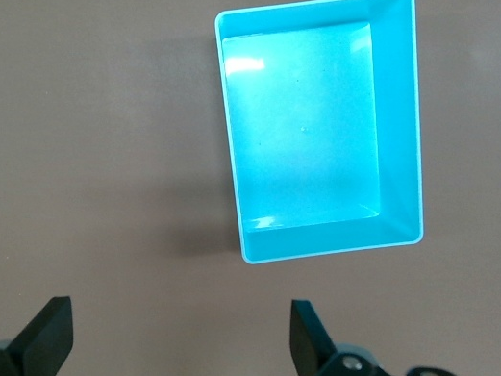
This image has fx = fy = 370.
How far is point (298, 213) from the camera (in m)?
0.582
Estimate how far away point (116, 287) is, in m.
0.594
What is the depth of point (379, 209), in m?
0.580
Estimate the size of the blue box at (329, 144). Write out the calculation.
Actual span ≈ 32.5 cm
Edge pixels: (313, 1), (342, 251)
Apparent span = √((342 - 313)² + (251 - 1)²) = 252 px
